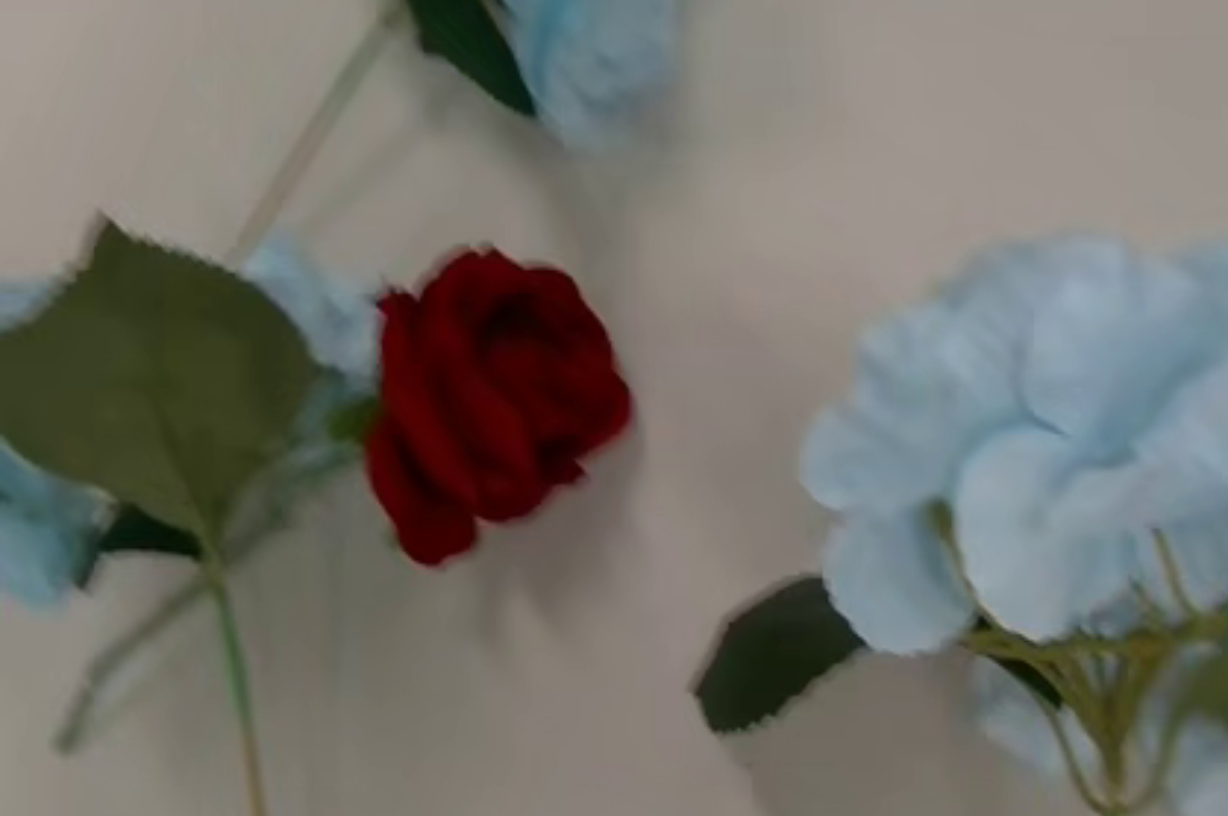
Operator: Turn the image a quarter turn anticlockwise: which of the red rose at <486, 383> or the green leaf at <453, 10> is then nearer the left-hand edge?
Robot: the green leaf
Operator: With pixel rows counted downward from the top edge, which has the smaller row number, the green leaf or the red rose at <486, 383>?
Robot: the green leaf
